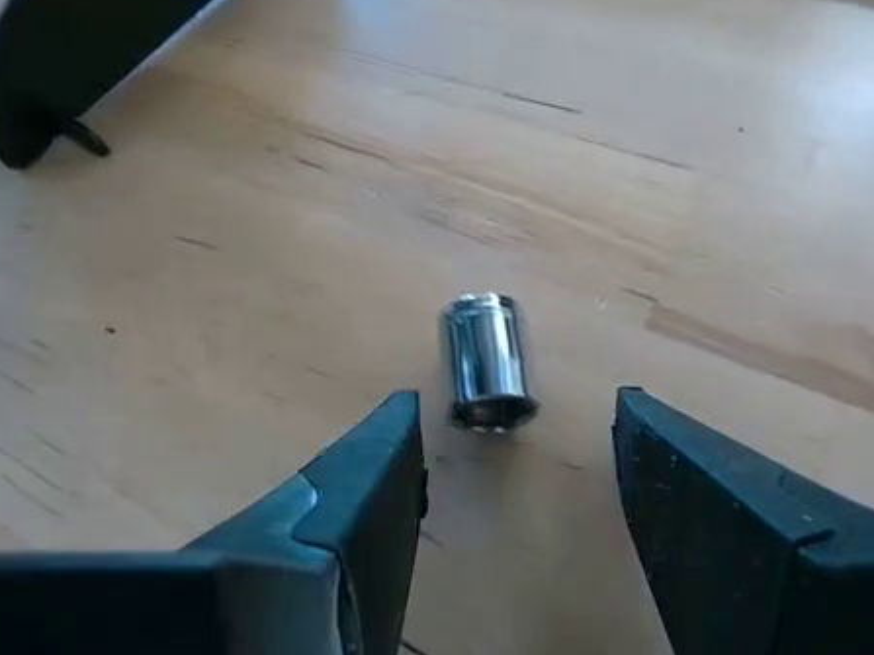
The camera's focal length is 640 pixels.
What lateral offset separates the small silver socket from the gripper's fingertips (mm)? Answer: 6 to the left
Tell me how far into the scene the small silver socket sits, measured from the camera. Answer in mm. Digits only. Answer: 114
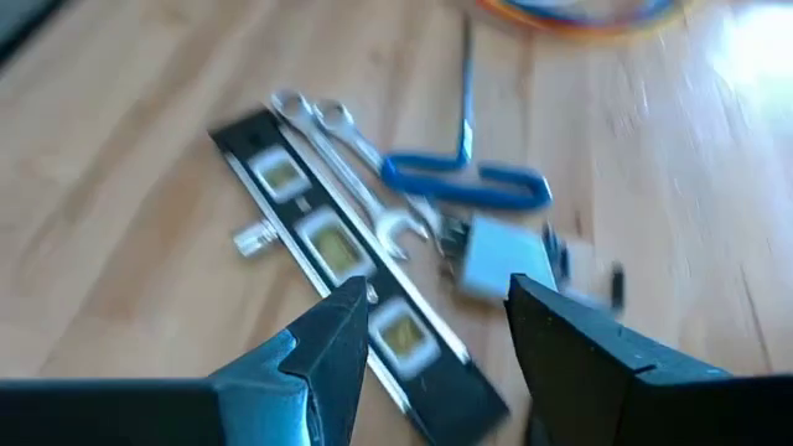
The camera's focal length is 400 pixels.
What lateral offset separates the black-silver bar located at (336,249) from the gripper's fingertips (mm)? Answer: 46 to the left
Tell me how far into the scene the black-silver bar located at (336,249) sits, measured from the camera. Answer in mm. Digits only. Answer: 210
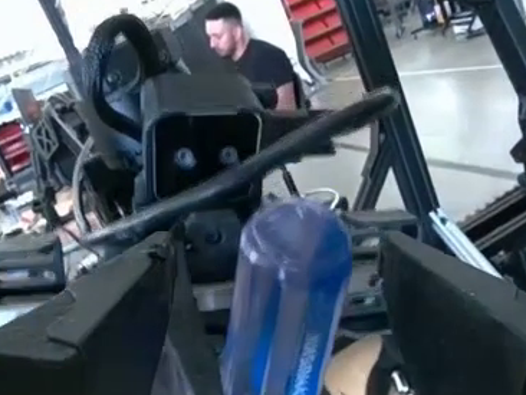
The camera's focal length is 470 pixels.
Tell me how far into the scene the blue handle sits, measured from the camera. Answer in mm. Digits only. Answer: 101
